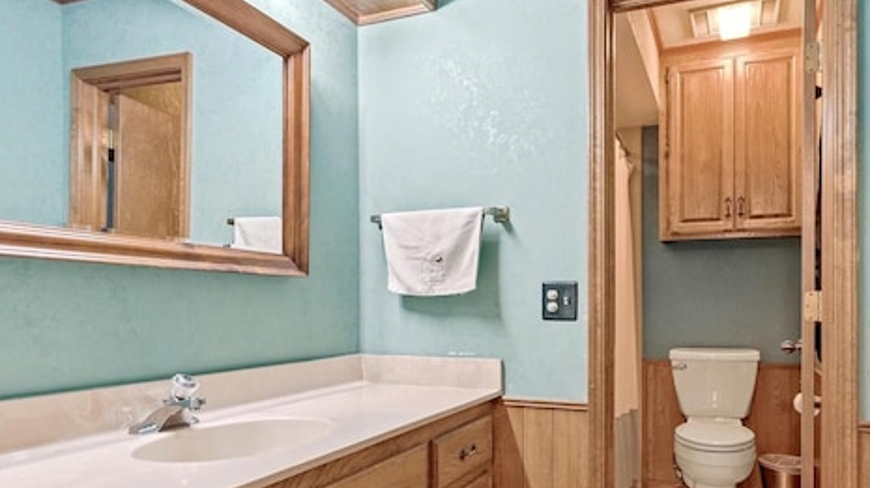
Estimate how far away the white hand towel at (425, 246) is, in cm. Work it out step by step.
Endpoints: (383, 248), (480, 248)
True size ≈ 32.7 cm
Apparent size = 480 − 383 = 97 px
Focal length ≈ 560 px
Depth = focal length × true size / apparent size = 560 × 32.7 / 97 = 188.8 cm
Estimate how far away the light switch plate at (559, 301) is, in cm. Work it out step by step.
Endpoints: (559, 281), (559, 321)
True size ≈ 12.9 cm
Apparent size = 321 − 281 = 40 px
Depth = focal length × true size / apparent size = 560 × 12.9 / 40 = 180.6 cm
